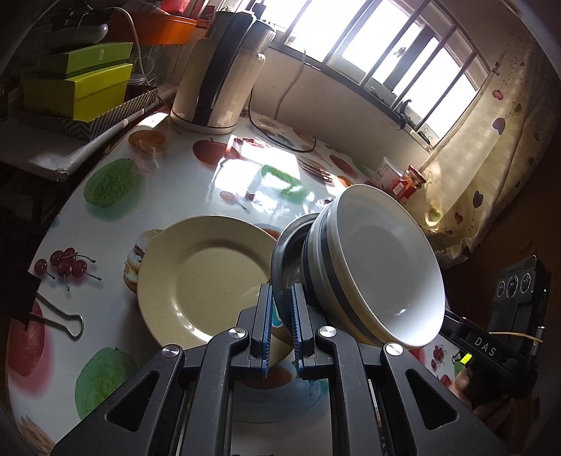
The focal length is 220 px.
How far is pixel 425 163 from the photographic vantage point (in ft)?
1.998

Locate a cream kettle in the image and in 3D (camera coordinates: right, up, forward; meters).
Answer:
(224, 70), at (-0.074, 0.225, 0.224)

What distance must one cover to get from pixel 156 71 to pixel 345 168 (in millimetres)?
592

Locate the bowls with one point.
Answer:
[381,266]

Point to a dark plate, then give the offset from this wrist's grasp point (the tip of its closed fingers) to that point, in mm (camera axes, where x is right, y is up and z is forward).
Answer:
(287,245), offset (5, 28, 5)

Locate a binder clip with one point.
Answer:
(66, 323)

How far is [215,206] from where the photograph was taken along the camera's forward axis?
0.842 feet

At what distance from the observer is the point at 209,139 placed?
1.130ft

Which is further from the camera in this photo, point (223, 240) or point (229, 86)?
point (229, 86)

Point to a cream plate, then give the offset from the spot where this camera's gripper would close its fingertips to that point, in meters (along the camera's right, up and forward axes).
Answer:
[207, 277], offset (-0.061, -0.001, 0.043)

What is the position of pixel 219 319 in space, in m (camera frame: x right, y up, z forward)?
(-0.047, -0.066, 0.157)

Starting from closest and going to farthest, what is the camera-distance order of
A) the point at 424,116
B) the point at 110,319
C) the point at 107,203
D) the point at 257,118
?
the point at 110,319
the point at 107,203
the point at 257,118
the point at 424,116

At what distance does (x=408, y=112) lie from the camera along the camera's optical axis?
608mm

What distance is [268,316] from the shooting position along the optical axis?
0.292ft

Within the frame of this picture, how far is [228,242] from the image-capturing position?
7.93 inches

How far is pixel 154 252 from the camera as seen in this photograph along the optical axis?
0.154 m

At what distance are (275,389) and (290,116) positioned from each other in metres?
0.673

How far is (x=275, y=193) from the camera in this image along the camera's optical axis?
329 mm

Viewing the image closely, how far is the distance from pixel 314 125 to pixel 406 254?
596 millimetres

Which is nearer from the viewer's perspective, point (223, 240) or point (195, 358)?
point (195, 358)

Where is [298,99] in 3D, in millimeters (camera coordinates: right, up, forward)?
(58, 409, 557)

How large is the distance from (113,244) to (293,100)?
0.609 m
